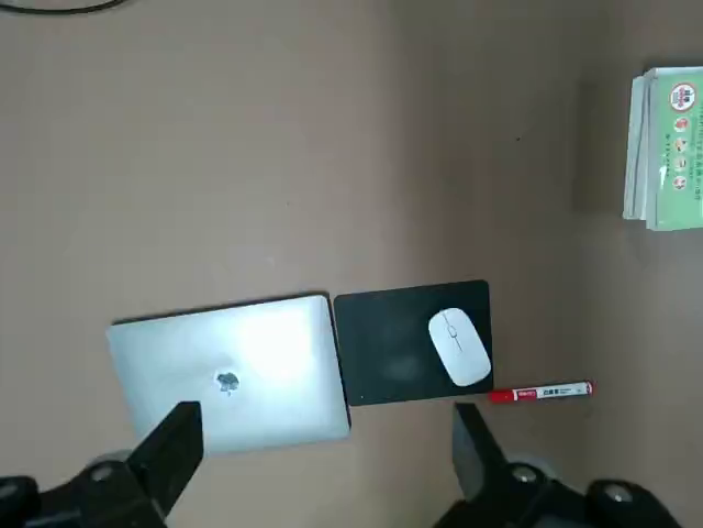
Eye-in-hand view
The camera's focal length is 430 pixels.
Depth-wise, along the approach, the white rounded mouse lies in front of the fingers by 39.6 centimeters.
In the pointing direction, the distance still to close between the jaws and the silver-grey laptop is 40.8 centimeters.
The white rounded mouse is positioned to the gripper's right.
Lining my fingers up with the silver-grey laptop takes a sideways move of 12.6 centimeters to the left.
